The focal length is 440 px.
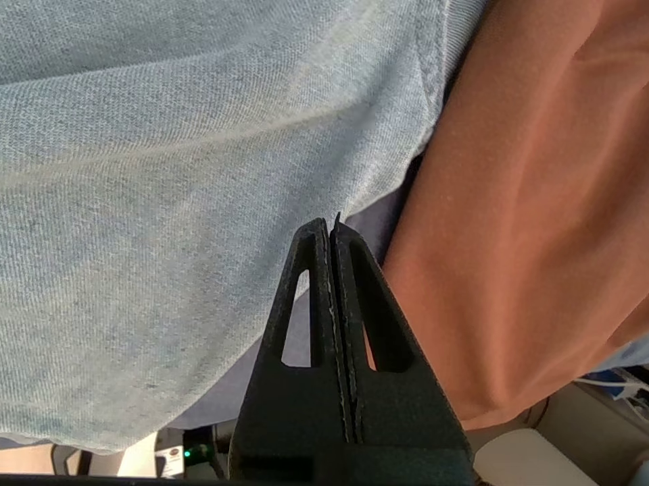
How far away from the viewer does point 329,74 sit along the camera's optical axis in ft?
0.500

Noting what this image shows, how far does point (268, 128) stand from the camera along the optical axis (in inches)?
6.16

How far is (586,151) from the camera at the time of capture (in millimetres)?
223

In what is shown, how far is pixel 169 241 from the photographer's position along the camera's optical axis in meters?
0.165

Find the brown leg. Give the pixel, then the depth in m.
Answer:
(566, 202), 0.232 m

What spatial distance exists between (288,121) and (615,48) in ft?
0.495

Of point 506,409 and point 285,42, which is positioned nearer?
point 285,42

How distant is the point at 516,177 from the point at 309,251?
119mm

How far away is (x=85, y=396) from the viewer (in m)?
0.172

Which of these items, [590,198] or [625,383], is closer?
[590,198]

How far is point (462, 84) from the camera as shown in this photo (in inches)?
6.79

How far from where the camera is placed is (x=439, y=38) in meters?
0.163

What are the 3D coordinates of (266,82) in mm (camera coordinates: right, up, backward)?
(-18, 50, -138)

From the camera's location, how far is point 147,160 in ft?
0.490

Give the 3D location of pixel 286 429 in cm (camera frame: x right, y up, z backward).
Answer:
(-0.6, -3.1, -7.2)

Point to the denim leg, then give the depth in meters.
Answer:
(92, 202), 0.146 meters

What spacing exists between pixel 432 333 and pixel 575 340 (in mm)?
105

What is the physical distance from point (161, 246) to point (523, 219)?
0.171 m

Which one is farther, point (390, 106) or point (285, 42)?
point (390, 106)
